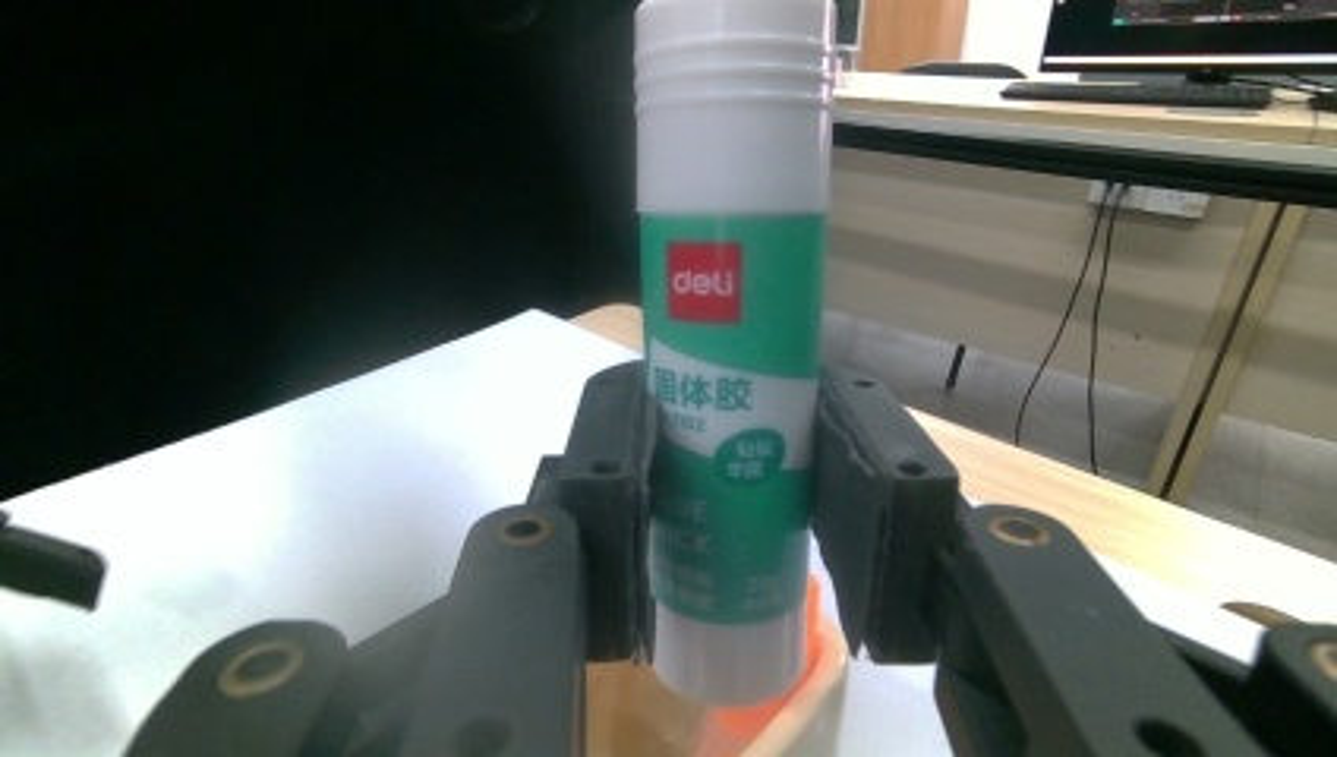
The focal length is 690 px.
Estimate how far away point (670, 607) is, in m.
0.098
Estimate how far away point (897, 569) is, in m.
0.074
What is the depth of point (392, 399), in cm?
49.9
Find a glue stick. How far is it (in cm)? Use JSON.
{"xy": [729, 55], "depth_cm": 7.8}
